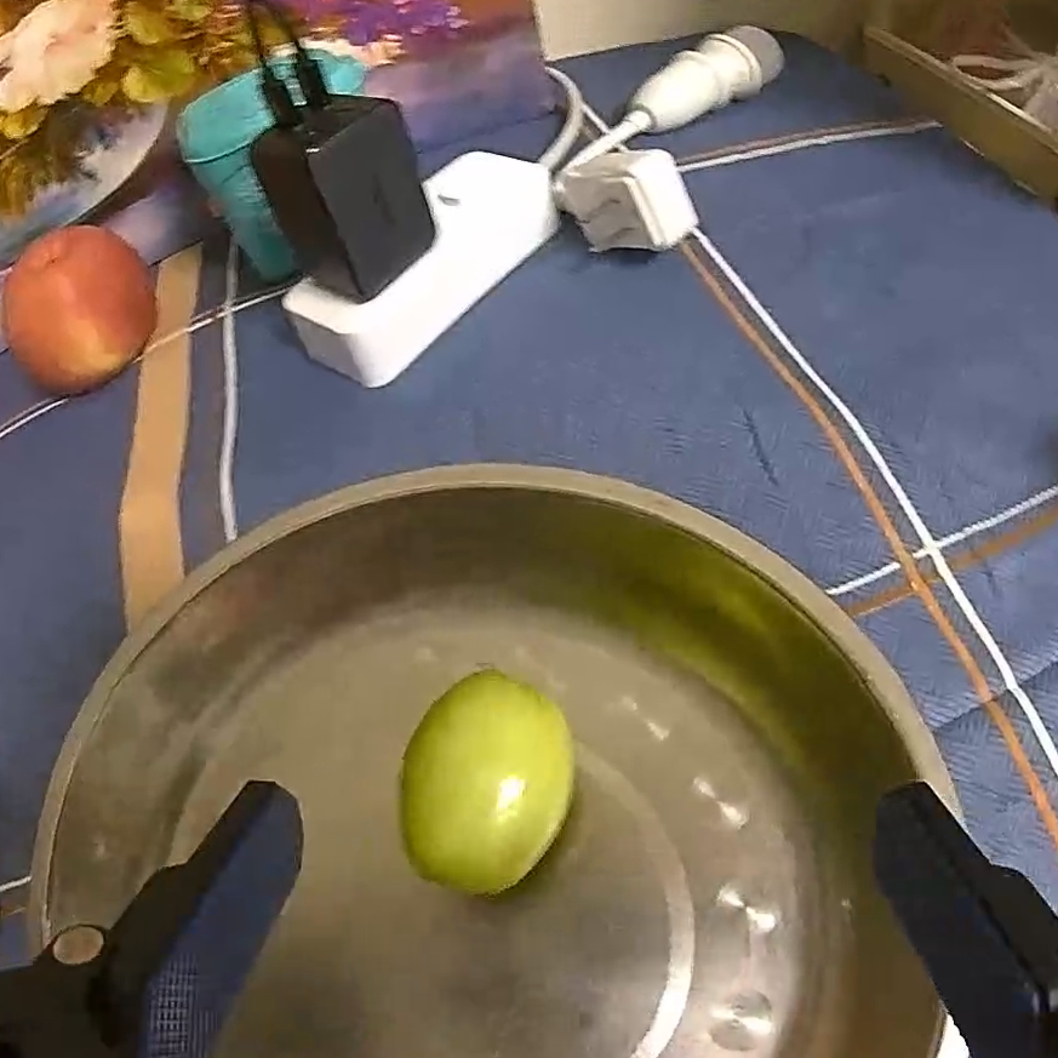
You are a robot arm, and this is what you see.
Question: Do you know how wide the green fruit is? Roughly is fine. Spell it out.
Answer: Four centimetres

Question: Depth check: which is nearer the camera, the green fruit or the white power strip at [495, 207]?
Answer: The green fruit

